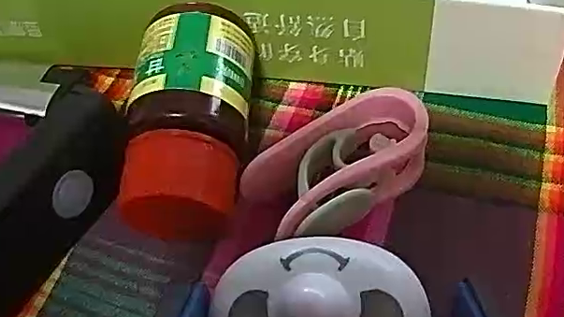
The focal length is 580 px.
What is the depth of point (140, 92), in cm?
13.2
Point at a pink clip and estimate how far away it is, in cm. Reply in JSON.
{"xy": [389, 119], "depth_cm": 14.1}
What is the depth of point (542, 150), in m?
0.15
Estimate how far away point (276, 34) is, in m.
0.15
